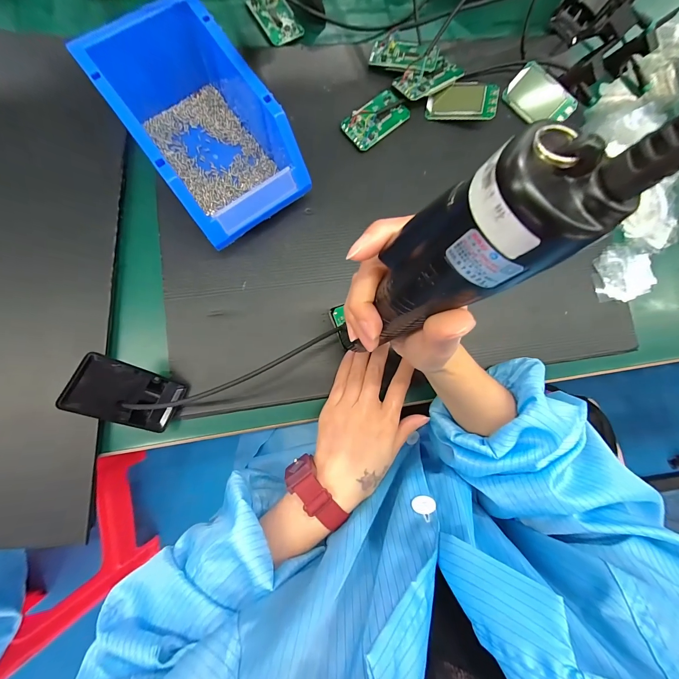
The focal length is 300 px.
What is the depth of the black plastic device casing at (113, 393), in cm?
26.5
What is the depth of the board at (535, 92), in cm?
35.3
